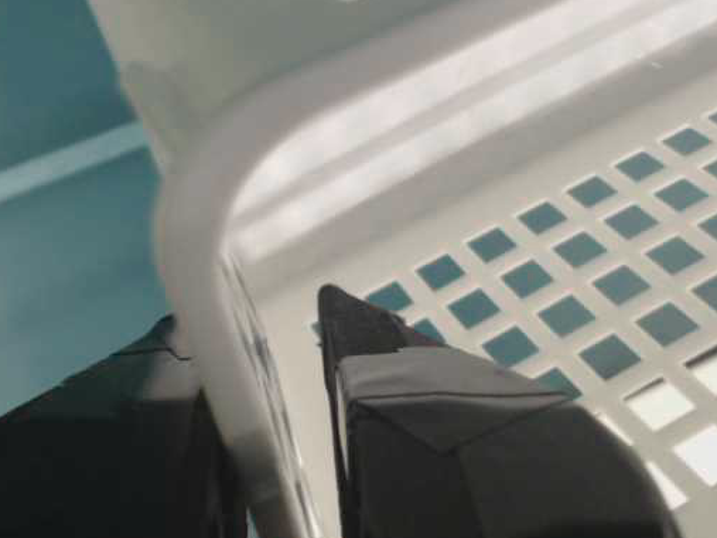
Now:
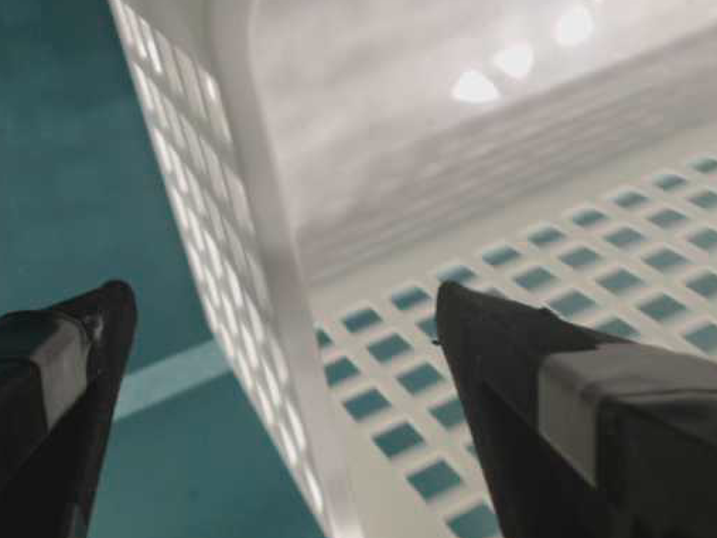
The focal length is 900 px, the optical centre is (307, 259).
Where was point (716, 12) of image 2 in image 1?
out of view
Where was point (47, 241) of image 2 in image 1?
[14, 74]
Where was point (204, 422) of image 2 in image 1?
[120, 193]
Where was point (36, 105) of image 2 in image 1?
out of view
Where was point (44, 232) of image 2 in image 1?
[11, 69]
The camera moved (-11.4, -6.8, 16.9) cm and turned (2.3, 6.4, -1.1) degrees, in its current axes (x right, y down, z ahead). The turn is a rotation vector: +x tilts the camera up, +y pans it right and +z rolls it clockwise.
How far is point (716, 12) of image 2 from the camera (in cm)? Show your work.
Match in image 1: out of view, so can't triangulate
Depth by eye ≈ 29.7 cm
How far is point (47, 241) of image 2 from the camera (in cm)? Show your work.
Match in image 1: (14, 74)
Lens distortion: small
Without the rotation = (14, 74) rotated by (-2.3, -6.4, 1.1) degrees = (-96, 97)
Disparity in y = 97 - 241 = -144 px
Pixels from centre = 97 - 259 = -162 px
Depth = (focal length * move down - pixels from centre * move ahead) / disparity = (900 * (-6.8) - (-162) * 16.9) / (-144) = (-6120 - (-2737.8)) / (-144) = -3382.2 / (-144) = 23.5 cm
